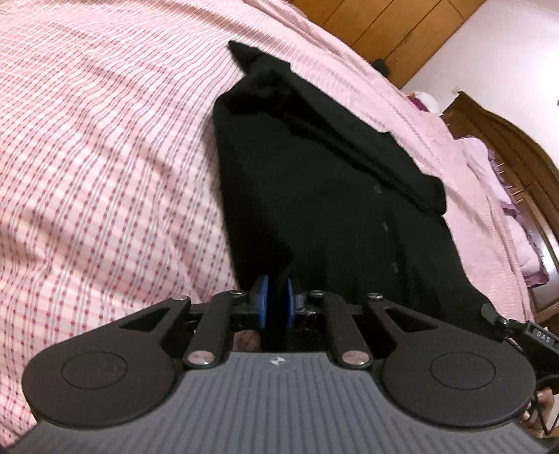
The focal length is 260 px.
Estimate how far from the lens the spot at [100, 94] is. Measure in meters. About 0.144 m.
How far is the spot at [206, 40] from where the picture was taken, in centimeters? Somewhere near 28.7 cm.
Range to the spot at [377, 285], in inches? The spot at [377, 285] sits about 7.9 in away.
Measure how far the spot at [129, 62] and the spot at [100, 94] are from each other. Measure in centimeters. roughly 5.9 cm
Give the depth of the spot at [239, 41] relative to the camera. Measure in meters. The camera is 0.350 m from the spot at [239, 41].
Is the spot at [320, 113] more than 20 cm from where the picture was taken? Yep
